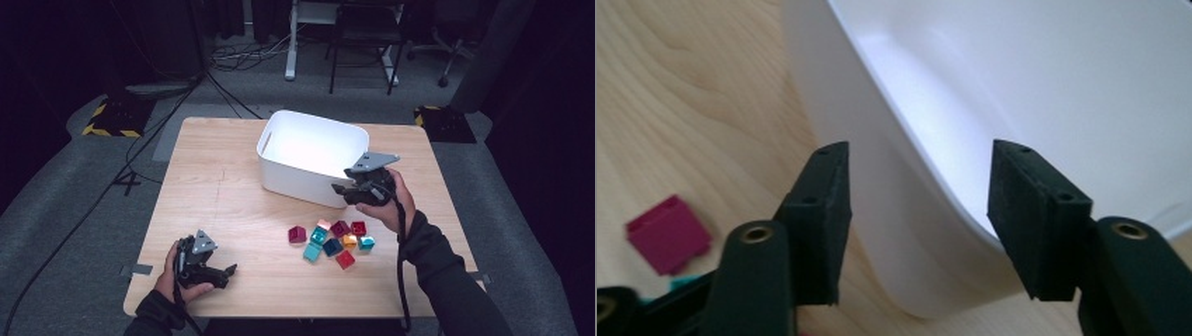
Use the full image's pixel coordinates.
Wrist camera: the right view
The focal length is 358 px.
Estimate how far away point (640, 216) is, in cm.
20.2
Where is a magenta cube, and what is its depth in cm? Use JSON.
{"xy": [668, 233], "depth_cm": 19.2}
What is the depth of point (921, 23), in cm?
33.3
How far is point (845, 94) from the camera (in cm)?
16.0
